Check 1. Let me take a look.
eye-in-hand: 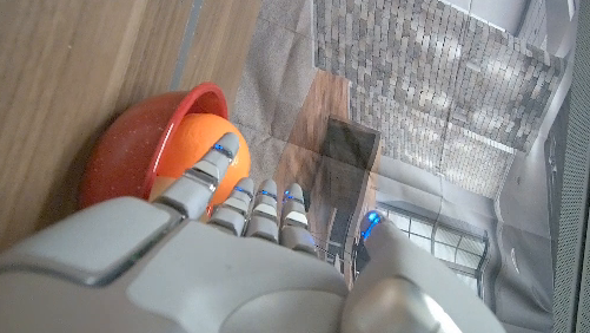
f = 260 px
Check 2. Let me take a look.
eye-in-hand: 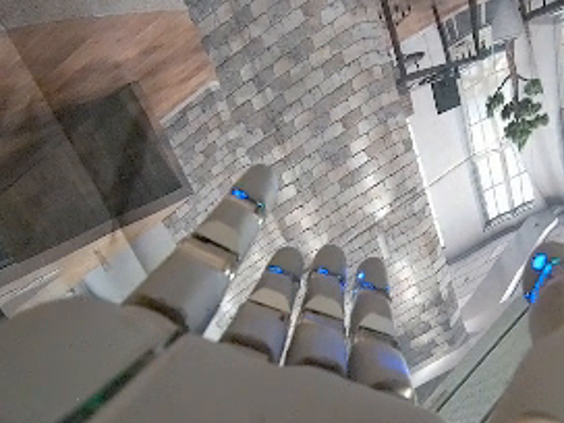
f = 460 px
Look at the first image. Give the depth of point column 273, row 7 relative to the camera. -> 57.9 cm.
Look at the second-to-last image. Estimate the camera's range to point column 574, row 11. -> 69.9 cm.
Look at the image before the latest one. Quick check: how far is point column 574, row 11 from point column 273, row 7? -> 84.6 cm.
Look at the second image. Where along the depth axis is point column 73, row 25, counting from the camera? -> 53.9 cm.
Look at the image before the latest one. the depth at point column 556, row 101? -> 65.4 cm.
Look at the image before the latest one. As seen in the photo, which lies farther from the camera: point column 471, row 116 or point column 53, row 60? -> Point column 471, row 116.
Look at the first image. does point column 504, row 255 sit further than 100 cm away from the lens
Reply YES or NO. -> NO.
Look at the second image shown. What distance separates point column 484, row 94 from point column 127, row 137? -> 62.2 cm.
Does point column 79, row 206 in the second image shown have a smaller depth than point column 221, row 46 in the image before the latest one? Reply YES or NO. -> NO.
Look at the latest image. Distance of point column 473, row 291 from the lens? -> 85.6 cm.
